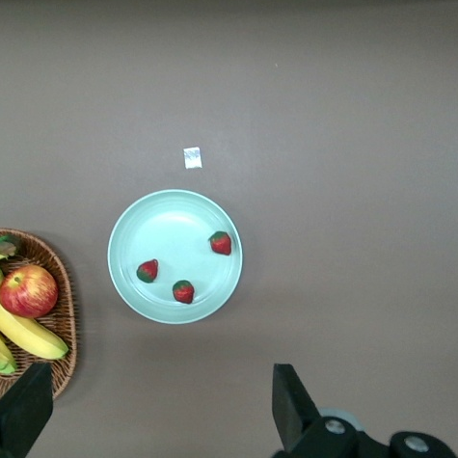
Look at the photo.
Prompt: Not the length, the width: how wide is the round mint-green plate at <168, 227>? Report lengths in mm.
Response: 199 millimetres

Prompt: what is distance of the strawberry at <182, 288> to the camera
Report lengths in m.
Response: 0.549 metres

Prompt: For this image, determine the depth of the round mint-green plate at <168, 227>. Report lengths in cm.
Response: 56.9 centimetres

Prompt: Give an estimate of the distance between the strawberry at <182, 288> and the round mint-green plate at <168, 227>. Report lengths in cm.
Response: 9.5 centimetres

